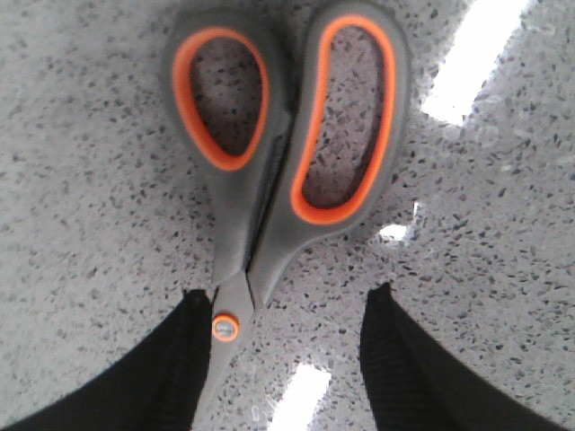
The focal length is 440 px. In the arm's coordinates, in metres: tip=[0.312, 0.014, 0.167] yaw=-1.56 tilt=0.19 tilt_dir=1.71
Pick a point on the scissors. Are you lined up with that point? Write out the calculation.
Scissors: at (266, 222)
Going straight down, the gripper lands at: (307, 250)
Gap right in the image ≈ -0.015 m
Gap up in the image ≈ 0.009 m
Image right, in the arm's axes = (cos(yaw), sin(yaw)) = (cos(-1.56), sin(-1.56)) = (0.011, -1.000)
Image up, in the arm's axes = (-sin(yaw), cos(yaw)) = (1.000, 0.011)
Move = gap right × image right + gap up × image up = -0.015 × (0.011, -1.000) + 0.009 × (1.000, 0.011) = (0.009, 0.015) m
Target = tip + move = (0.312, 0.014) + (0.009, 0.015) = (0.321, 0.029) m
Distance to move = √(0.009² + 0.015²) = 0.017 m
Lined up (within 0.02 m)? 0.017 < 0.02, so yes
